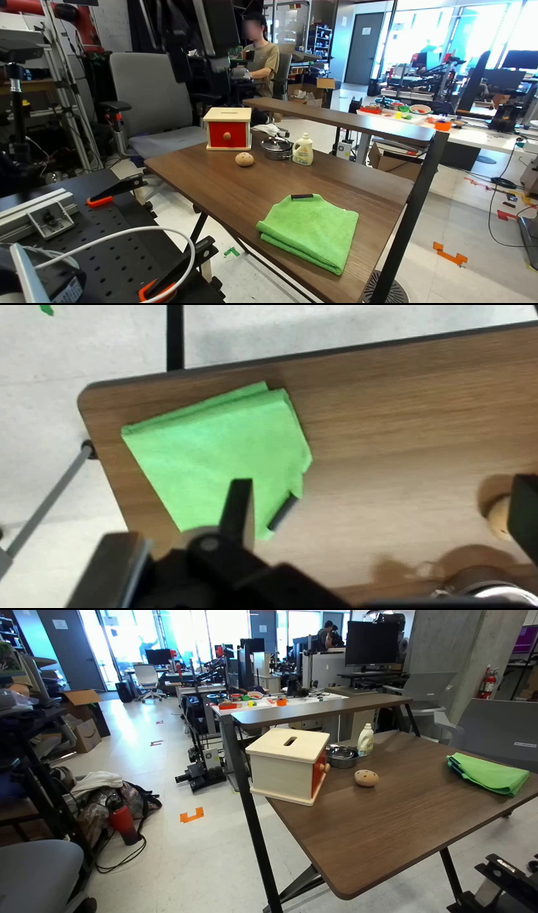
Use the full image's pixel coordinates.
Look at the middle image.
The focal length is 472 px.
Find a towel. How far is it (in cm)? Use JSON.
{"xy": [215, 461], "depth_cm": 44.3}
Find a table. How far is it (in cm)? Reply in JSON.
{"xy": [406, 402], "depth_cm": 42.9}
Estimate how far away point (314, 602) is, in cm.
8.7
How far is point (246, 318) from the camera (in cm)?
104.8
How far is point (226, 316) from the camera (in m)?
1.045
